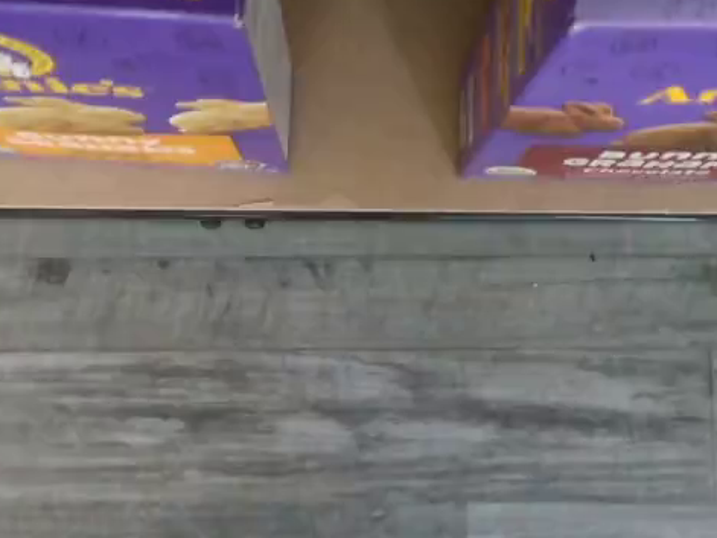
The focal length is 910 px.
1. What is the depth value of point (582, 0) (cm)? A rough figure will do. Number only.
21
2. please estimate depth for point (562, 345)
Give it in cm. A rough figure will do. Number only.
47
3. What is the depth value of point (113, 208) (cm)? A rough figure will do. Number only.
41
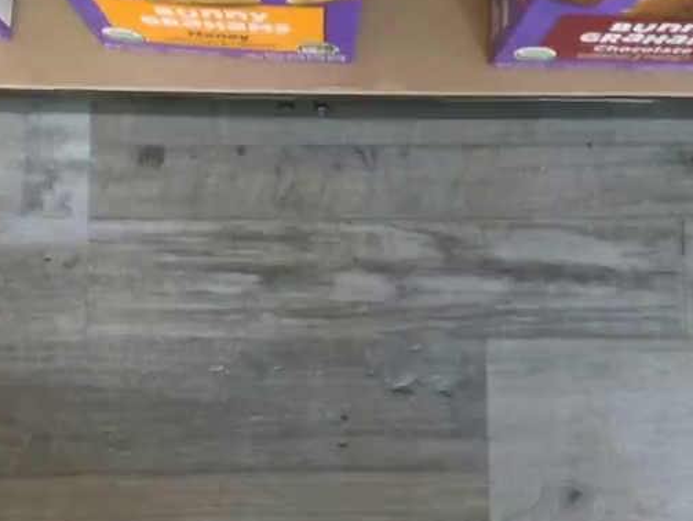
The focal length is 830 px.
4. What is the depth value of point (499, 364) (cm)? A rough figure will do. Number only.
52
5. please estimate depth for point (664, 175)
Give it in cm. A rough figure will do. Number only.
53
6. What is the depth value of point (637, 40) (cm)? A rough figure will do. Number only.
41
